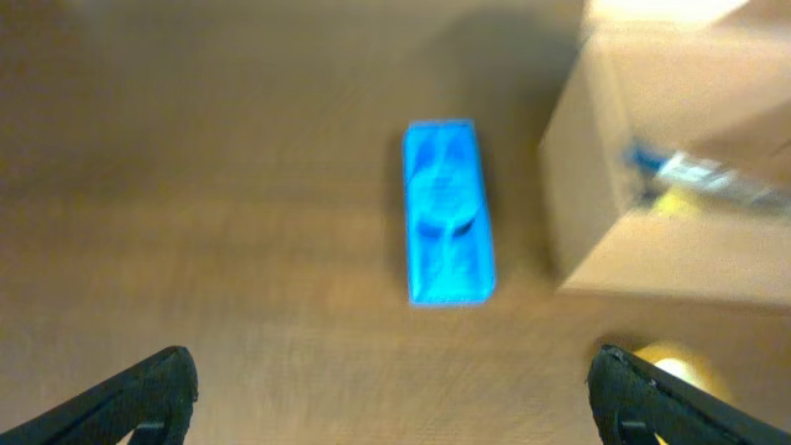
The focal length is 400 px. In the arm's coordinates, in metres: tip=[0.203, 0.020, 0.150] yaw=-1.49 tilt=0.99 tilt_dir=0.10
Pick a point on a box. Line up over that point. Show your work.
Box: pixel (682, 90)
Going straight down, the gripper lands at: (404, 421)
Gap right in the picture: about 0.201 m
Gap up in the picture: about 0.207 m
Picture right, in the arm's axes = (cos(yaw), sin(yaw)) = (cos(-1.49), sin(-1.49)) = (0.081, -0.997)
Picture up, in the arm's axes = (-sin(yaw), cos(yaw)) = (0.997, 0.081)
Move = gap right * picture right + gap up * picture up = 0.201 * (0.081, -0.997) + 0.207 * (0.997, 0.081) = (0.223, -0.184) m
Goal = tip + move = (0.203, 0.020) + (0.223, -0.184) = (0.426, -0.164) m
Length of the move = sqrt(0.223^2 + (-0.184)^2) = 0.289 m
Lined up to begin with (within 0.02 m)? 0.289 >= 0.02, so no
